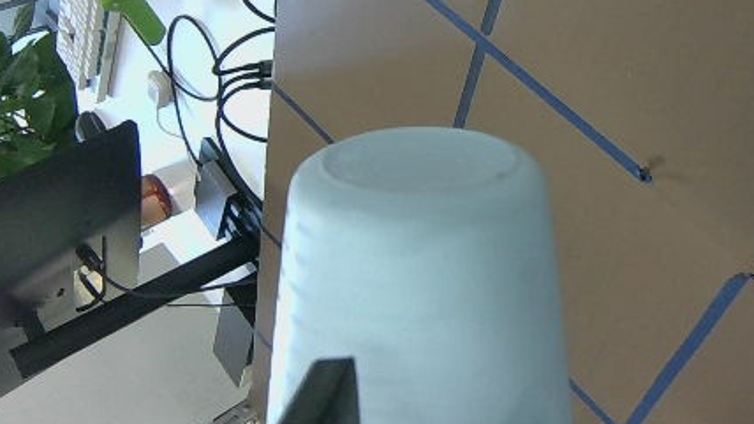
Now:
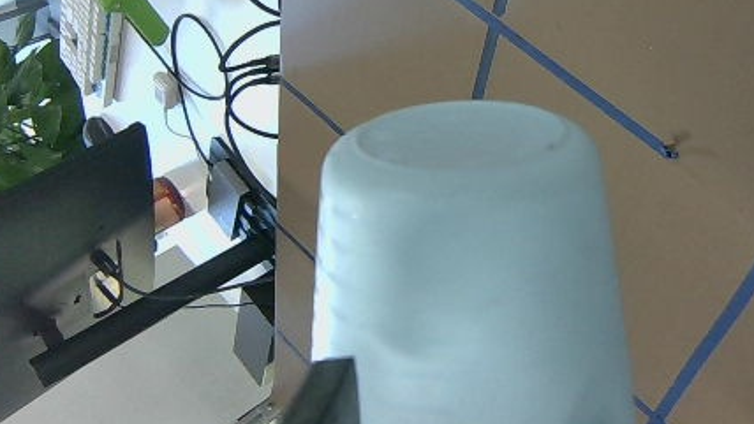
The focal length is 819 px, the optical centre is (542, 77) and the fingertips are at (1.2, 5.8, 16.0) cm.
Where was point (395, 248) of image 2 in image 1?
[351, 263]
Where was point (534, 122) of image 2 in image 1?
[488, 151]
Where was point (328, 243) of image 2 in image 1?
[291, 255]
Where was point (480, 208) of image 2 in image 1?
[433, 226]
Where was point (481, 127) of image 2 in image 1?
[439, 154]
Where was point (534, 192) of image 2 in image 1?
[482, 217]
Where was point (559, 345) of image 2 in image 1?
[502, 355]
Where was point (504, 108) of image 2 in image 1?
[463, 136]
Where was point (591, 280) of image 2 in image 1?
[534, 296]
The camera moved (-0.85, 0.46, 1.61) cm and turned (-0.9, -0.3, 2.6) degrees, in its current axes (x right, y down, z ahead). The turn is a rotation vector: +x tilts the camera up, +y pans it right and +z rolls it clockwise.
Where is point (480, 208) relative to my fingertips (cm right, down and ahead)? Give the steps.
Match in image 1: (433, 226)
Lens distortion: small
With the camera's turn undone = (433, 226) rotated by (0.9, 0.3, -2.6) degrees = (444, 217)
Disparity in x = 444 - 480 = -36 px
Pixels from centre = 444 - 542 = -98 px
Depth = (focal length * move right - pixels from centre * move ahead) / disparity = (819 * (-0.85) - (-98) * 1.61) / (-36) = (-696.15 - (-157.78)) / (-36) = -538.37 / (-36) = 15.0 cm
Right of the camera = (x - centre x) * depth / focal length = (480 - 542) * 15.0 / 819 = -1.1 cm
Down from the camera = (y - centre y) * depth / focal length = (208 - 77) * 15.0 / 819 = 2.4 cm
Offset = (right, down, depth) - fingertips = (-1.1, 2.4, 15.0) - (1.2, 5.8, 16.0) = (-2.3, -3.4, -1.0) cm
Between the fingers? no
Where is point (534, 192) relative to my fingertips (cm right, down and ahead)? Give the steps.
Match in image 1: (482, 217)
Lens distortion: small
With the camera's turn undone = (482, 217) rotated by (0.9, 0.3, -2.6) degrees = (493, 206)
Disparity in x = 493 - 534 = -41 px
Pixels from centre = 493 - 542 = -49 px
Depth = (focal length * move right - pixels from centre * move ahead) / disparity = (819 * (-0.85) - (-49) * 1.61) / (-41) = (-696.15 - (-78.89)) / (-41) = -617.26 / (-41) = 15.1 cm
Right of the camera = (x - centre x) * depth / focal length = (534 - 542) * 15.1 / 819 = -0.1 cm
Down from the camera = (y - centre y) * depth / focal length = (192 - 77) * 15.1 / 819 = 2.1 cm
Offset = (right, down, depth) - fingertips = (-0.1, 2.1, 15.1) - (1.2, 5.8, 16.0) = (-1.3, -3.7, -0.9) cm
Between the fingers? no
